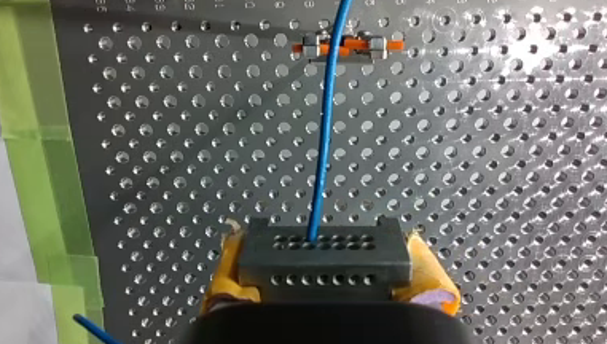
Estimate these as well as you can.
is point (489, 260) further away than 600 millimetres from cam
Write 1 for yes and 0 for no. Answer: 0
What's nearer the camera in this picture, point (548, 0) or point (129, 215)? Answer: point (548, 0)
How far away from the viewer does point (313, 50) sit? Answer in millimeters. No need to be exact. Number only. Answer: 173
What's the z-distance of point (540, 120) from the camera? Answer in millimeters. No need to be exact. Number only. Answer: 339
How long would a straight line from point (8, 24) to point (489, 260) be? Answer in millimeters. No need to be exact. Number only. Answer: 385
